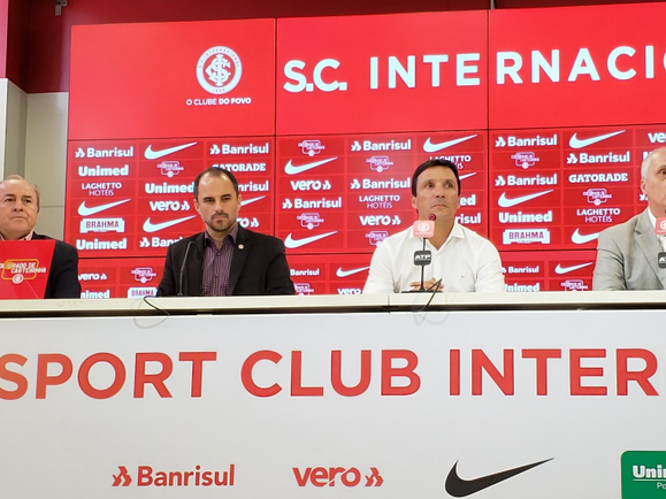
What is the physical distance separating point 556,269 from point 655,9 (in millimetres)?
1359

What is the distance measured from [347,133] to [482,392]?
7.95ft

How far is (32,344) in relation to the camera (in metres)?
2.45

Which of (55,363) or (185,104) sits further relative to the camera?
(185,104)

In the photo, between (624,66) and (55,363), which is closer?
(55,363)

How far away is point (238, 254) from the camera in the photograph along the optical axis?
3.40 m

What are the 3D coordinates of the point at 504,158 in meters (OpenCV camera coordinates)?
(0.84, -0.45, 4.30)

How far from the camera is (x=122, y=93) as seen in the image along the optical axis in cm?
462

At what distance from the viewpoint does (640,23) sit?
4.25 meters

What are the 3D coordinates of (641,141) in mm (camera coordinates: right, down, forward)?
(1473, -514, 4178)

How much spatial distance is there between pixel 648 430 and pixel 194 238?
1920 millimetres

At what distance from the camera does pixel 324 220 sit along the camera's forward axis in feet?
14.5

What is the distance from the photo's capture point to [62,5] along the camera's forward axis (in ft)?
17.7

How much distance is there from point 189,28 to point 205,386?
278 cm

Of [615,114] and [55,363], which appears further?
[615,114]

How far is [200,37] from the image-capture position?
463cm

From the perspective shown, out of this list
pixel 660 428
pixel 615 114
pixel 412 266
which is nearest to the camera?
pixel 660 428

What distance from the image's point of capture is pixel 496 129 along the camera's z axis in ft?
14.2

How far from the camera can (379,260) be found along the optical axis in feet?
10.6

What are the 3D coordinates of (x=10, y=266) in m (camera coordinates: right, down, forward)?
(-0.95, 0.05, 2.67)

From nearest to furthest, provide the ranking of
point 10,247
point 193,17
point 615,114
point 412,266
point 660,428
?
point 660,428, point 10,247, point 412,266, point 615,114, point 193,17

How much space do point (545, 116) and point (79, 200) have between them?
93.4 inches

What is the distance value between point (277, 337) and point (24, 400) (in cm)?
70
